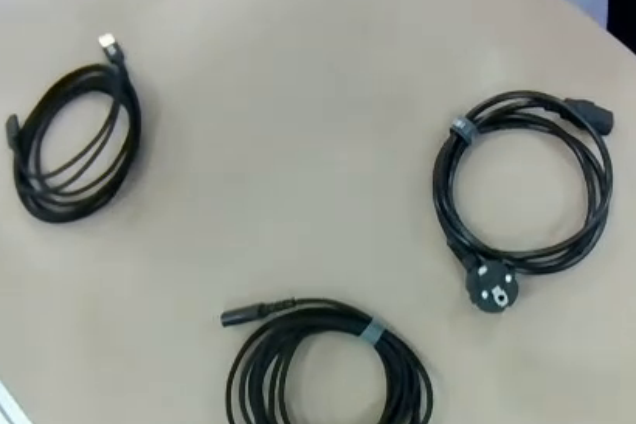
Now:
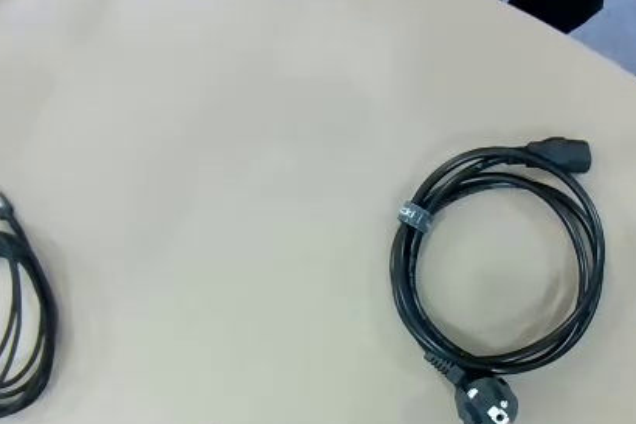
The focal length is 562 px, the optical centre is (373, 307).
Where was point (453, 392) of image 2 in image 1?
[464, 276]
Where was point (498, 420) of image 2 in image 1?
[499, 300]
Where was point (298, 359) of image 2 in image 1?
[341, 221]
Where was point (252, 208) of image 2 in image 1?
[332, 97]
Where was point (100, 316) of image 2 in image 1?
[177, 153]
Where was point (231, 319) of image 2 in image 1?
[293, 177]
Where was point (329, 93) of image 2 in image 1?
[415, 29]
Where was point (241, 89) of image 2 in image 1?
[345, 10]
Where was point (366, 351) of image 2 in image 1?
[399, 227]
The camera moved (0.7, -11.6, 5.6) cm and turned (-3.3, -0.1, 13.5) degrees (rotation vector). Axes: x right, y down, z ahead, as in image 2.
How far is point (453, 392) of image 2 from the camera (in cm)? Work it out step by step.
Match in image 1: (464, 276)
Lens distortion: small
Without the rotation = (464, 276) rotated by (3.3, 0.1, -13.5) degrees = (452, 223)
Disparity in y = 223 - 392 = -169 px
Pixels from centre = 223 - 307 = -84 px
Depth = (focal length · move down - pixels from centre · move ahead) / disparity = (562 · (-11.6) - (-84) · 5.6) / (-169) = (-6519.2 - (-470.4)) / (-169) = -6048.8 / (-169) = 35.8 cm
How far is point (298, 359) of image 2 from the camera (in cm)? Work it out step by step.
Match in image 1: (341, 221)
Lens distortion: small
Without the rotation = (341, 221) rotated by (3.3, 0.1, -13.5) degrees = (318, 198)
Disparity in y = 198 - 359 = -161 px
Pixels from centre = 198 - 307 = -109 px
Depth = (focal length · move down - pixels from centre · move ahead) / disparity = (562 · (-11.6) - (-109) · 5.6) / (-161) = (-6519.2 - (-610.4)) / (-161) = -5908.8 / (-161) = 36.7 cm
